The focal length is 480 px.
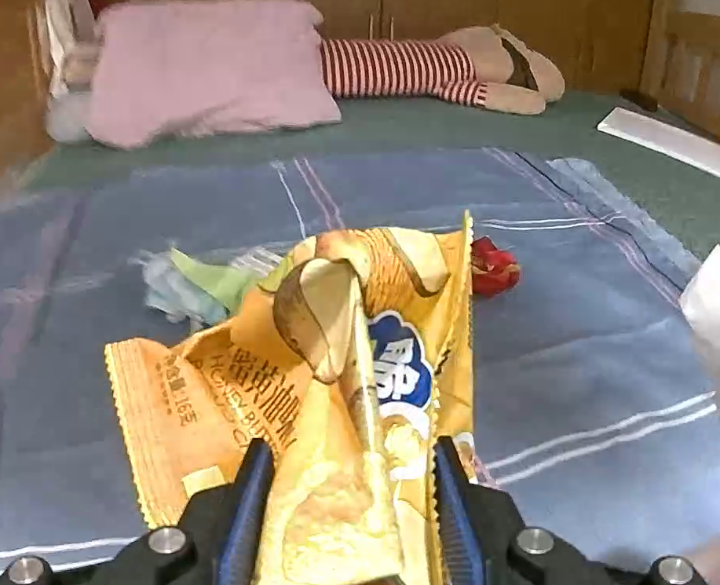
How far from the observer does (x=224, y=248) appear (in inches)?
19.22

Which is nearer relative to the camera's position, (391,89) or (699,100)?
(391,89)

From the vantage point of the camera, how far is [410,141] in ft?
2.65

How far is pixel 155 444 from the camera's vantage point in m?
0.12

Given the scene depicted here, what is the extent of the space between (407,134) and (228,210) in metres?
0.42

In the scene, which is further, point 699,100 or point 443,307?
point 699,100

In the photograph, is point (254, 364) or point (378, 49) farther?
point (378, 49)

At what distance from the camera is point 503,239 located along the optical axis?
52.8 centimetres

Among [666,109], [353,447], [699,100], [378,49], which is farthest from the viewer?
[666,109]

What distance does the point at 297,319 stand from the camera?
0.12 metres

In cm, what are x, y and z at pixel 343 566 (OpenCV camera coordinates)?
(-0.3, 5.0, 7.9)

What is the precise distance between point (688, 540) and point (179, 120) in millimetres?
917

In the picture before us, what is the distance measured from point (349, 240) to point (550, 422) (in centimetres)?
26.0

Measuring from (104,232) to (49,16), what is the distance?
2.476 ft

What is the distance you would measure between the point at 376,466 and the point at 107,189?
2.182ft

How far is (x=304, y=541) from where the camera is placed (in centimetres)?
8.2

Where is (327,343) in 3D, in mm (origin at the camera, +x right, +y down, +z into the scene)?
(-8, 12, 110)

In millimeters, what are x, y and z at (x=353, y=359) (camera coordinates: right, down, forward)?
(-1, 15, 106)

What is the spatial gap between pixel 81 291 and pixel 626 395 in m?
0.50

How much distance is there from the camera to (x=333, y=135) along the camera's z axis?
821mm

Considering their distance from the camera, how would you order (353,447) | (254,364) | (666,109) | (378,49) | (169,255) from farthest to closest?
(666,109) > (378,49) > (169,255) > (254,364) > (353,447)

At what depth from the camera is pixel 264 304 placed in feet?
0.42

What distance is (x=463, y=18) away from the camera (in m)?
1.34
